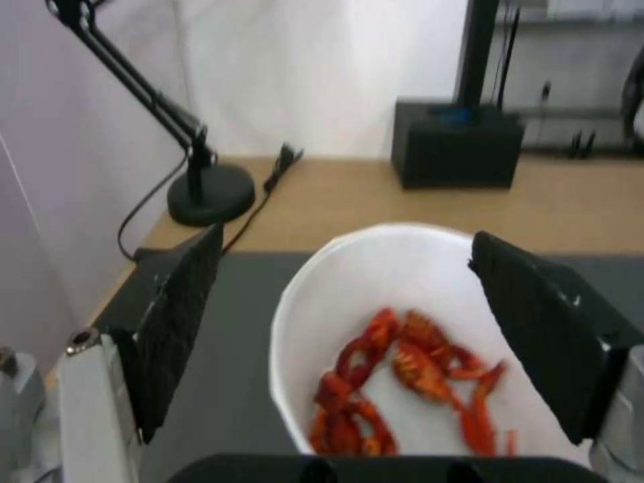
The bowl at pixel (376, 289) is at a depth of thirty-four centimetres.
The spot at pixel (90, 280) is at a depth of eighty-four centimetres.
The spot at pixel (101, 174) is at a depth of seventy-three centimetres.
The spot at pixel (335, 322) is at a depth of thirty-two centimetres.
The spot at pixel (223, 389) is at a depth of thirty-two centimetres.
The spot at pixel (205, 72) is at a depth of sixty-six centimetres.
